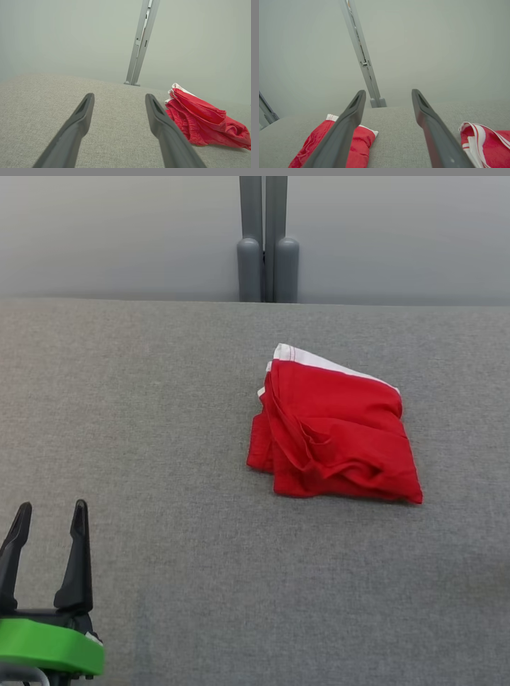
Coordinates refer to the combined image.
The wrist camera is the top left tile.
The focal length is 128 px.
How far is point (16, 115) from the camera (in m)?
0.262
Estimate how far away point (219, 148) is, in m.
0.263
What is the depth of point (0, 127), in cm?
23.0
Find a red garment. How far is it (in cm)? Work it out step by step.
Location: (206, 120)
Edges: (196, 145), (217, 108)
Size in pixels = sqrt((217 - 196)^2 + (145 - 108)^2) = 43 px
True size: about 8.4 cm
Depth = focal length * true size / size in pixels = 128 * 8.4 / 43 = 25.0 cm
